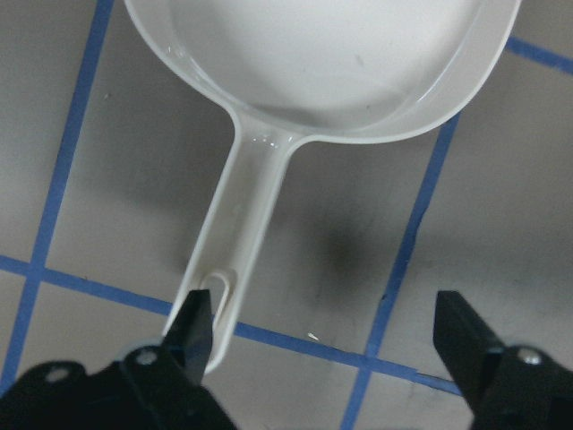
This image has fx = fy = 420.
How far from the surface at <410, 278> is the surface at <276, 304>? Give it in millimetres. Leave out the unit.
84
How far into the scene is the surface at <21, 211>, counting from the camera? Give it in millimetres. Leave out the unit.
246
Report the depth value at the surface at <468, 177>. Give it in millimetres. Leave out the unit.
252
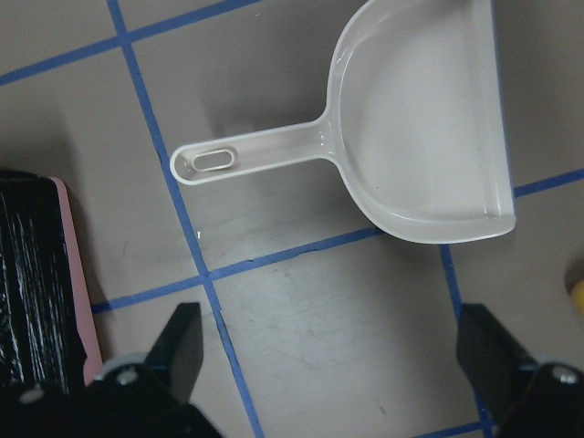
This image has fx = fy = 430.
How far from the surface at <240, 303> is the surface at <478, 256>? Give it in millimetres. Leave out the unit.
244
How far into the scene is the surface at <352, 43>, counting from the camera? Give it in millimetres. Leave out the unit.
384
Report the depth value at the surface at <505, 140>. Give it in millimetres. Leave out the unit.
398
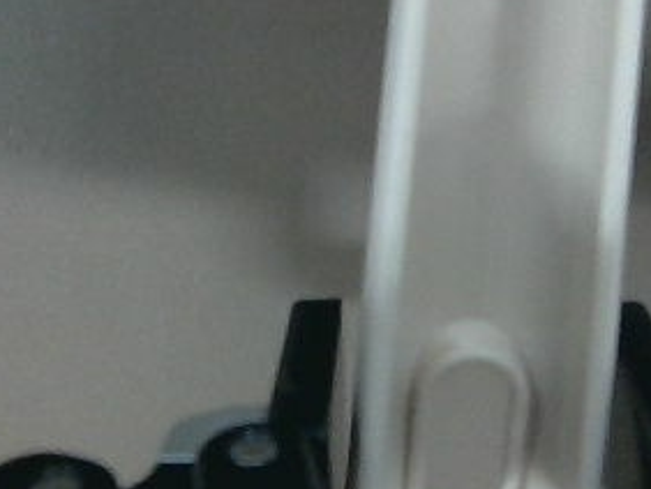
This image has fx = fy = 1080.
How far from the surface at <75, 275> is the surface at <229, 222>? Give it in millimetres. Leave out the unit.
34
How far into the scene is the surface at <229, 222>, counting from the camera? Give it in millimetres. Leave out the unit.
219
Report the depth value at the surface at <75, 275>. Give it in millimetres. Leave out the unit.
224
